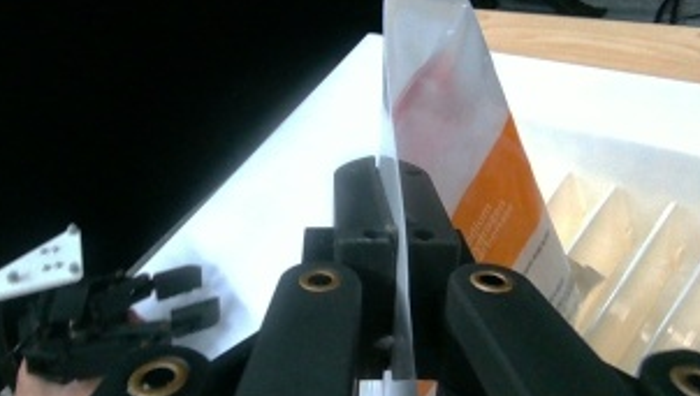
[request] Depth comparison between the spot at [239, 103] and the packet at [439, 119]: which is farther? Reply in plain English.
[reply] As for the spot at [239, 103] and the packet at [439, 119], the farther away is the spot at [239, 103].
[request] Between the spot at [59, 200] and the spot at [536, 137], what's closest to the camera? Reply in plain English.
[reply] The nearer to the camera, of the spot at [59, 200] and the spot at [536, 137], is the spot at [536, 137].
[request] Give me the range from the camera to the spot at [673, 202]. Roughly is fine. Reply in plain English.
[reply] The distance from the camera to the spot at [673, 202] comes out to 25 cm.
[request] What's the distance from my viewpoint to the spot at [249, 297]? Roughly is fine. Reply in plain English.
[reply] The camera sees the spot at [249, 297] at a depth of 42 cm.
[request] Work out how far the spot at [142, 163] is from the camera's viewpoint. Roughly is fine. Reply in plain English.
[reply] Along the camera's viewing axis, the spot at [142, 163] is 94 cm out.
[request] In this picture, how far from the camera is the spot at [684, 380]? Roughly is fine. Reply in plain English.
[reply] The z-distance from the camera to the spot at [684, 380] is 6 cm.
